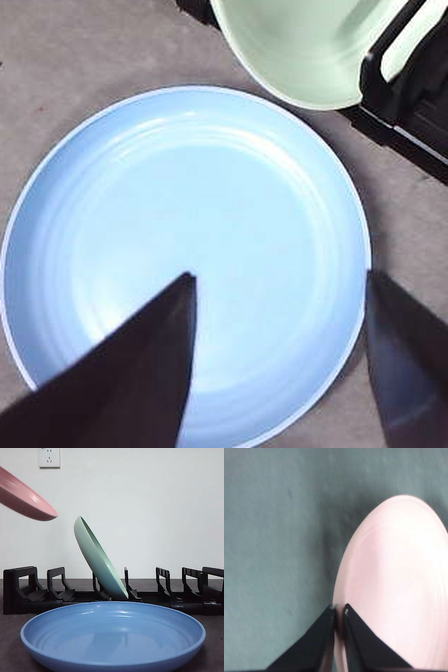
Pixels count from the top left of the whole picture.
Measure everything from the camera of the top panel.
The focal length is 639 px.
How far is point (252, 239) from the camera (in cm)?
36.9
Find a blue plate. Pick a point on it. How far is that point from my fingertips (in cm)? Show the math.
Where the fingertips would meet: pixel (282, 293), depth ≈ 12.3 cm
Blue plate: pixel (188, 260), depth ≈ 36.7 cm
Ahead = object depth − fingertip depth = 36.7 − 12.3 = 24.4 cm
Right of the fingertips ≈ -5.2 cm
Down from the fingertips ≈ 4.0 cm
Total distance = √(ahead² + right² + down²) = √(24.4² + (-5.2)² + 4.0²) = 25.3 cm
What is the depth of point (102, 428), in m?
0.075
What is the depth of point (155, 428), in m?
0.095
